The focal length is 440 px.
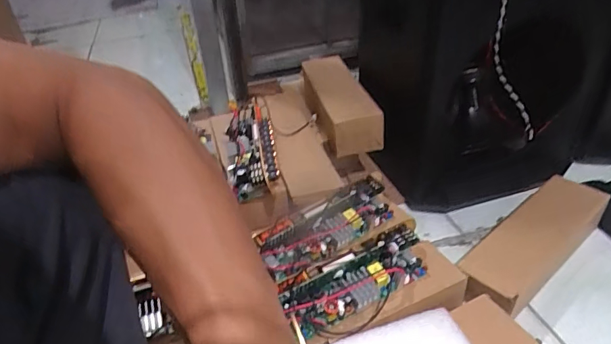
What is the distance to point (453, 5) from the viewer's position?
718mm

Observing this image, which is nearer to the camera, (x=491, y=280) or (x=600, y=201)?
(x=491, y=280)

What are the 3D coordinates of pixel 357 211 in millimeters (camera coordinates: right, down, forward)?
(84, 64, 727)

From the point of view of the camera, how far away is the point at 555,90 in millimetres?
853

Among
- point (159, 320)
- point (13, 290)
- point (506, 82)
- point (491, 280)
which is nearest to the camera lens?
point (13, 290)

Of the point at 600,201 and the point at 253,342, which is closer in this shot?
the point at 253,342

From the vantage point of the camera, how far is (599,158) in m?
0.95

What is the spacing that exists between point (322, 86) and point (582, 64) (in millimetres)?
510

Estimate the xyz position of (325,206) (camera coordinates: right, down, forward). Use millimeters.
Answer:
(32, 56, 717)

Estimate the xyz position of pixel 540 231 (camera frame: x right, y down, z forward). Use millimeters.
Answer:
(368, 94, 713)

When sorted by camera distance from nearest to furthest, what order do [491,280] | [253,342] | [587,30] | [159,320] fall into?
1. [253,342]
2. [159,320]
3. [491,280]
4. [587,30]

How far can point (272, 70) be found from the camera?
54.06 inches

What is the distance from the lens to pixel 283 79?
4.639 feet

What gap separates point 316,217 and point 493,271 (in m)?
0.28

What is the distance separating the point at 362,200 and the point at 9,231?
0.58 m

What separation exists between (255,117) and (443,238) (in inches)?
16.19

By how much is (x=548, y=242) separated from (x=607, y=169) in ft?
1.25

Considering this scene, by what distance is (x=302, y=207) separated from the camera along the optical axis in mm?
708

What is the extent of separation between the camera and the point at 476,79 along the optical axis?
881 mm

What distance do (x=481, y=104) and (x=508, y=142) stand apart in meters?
0.09

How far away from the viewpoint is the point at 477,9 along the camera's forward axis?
0.72 metres

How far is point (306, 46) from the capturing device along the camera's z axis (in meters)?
1.40

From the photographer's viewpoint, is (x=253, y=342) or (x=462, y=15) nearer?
(x=253, y=342)
